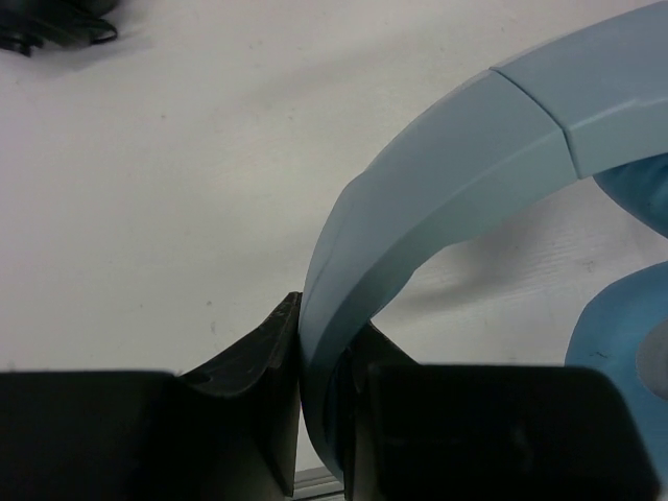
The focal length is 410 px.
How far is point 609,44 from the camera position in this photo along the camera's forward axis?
6.6cm

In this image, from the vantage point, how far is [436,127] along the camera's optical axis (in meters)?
0.08

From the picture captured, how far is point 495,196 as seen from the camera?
2.57 inches

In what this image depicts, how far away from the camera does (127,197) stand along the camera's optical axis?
0.33m

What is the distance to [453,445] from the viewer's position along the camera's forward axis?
3.0 centimetres

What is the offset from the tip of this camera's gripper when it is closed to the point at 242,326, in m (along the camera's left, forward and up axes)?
(0.073, 0.192, -0.042)

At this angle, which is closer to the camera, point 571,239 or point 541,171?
point 541,171

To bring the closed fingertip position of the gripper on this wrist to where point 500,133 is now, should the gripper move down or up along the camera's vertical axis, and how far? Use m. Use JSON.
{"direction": "up", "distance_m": 0.036}

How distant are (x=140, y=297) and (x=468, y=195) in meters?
0.34

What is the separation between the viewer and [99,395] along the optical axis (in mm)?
32

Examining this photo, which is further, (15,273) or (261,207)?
(15,273)

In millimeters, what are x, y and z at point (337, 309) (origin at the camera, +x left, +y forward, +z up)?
(0, 86, -11)

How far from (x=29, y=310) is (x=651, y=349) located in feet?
1.46

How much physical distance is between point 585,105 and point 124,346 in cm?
38.5

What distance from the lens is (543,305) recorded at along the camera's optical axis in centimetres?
31.3

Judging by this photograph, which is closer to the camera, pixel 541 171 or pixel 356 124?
pixel 541 171

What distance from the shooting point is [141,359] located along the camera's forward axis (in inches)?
14.06

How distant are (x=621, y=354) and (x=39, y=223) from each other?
1.363 ft

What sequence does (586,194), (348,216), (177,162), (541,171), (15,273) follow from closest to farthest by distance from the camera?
1. (541,171)
2. (348,216)
3. (586,194)
4. (177,162)
5. (15,273)

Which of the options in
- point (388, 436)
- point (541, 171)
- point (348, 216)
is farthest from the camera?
point (348, 216)

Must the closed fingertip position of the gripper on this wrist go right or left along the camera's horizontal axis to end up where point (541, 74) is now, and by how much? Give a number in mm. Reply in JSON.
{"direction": "right", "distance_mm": 40}

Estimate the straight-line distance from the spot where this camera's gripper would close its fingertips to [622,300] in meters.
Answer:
0.13

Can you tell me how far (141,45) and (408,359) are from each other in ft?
1.09

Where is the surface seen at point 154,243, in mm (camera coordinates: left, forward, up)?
(150, 336, 10)

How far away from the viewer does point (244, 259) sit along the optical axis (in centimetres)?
33.0

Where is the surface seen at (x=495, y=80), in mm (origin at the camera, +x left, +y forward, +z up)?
(-28, 72, 31)

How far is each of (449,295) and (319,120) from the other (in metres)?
0.17
